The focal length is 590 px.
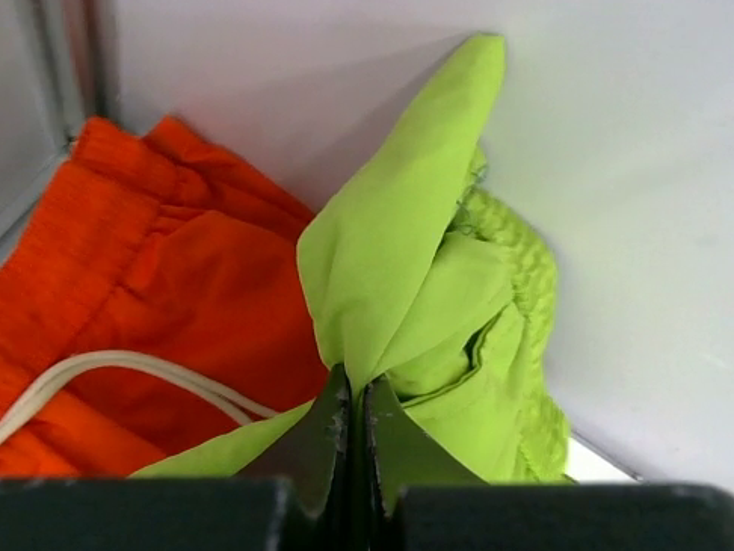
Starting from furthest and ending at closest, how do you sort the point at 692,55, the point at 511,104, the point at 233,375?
the point at 233,375 → the point at 511,104 → the point at 692,55

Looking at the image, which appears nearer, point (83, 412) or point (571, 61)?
point (571, 61)

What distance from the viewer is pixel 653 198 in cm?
20.7

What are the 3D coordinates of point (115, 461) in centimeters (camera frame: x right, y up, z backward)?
(-11.7, -8.6, -28.0)

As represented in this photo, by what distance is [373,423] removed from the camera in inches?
4.23

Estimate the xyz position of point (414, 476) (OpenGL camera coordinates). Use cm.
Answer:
(0.7, -2.8, -8.5)

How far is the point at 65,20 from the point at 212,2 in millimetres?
75

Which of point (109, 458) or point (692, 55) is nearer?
point (692, 55)

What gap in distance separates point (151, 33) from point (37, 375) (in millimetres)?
166

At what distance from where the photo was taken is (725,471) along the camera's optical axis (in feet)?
1.17

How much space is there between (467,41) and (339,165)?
0.11 meters

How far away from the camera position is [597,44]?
6.77 inches

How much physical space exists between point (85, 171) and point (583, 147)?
0.23 meters

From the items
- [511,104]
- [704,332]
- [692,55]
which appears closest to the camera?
[692,55]

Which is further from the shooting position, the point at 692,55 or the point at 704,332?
the point at 704,332

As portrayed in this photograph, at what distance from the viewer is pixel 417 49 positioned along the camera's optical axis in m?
0.21

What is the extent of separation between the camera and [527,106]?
0.666 ft

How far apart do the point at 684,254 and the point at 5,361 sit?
11.62 inches

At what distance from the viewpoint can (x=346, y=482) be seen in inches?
3.49

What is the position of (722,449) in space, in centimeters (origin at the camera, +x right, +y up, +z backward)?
(20.2, -9.8, -33.4)

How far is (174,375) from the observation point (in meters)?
0.30

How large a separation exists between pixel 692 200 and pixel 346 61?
0.13 meters

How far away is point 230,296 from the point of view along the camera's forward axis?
31.8 centimetres
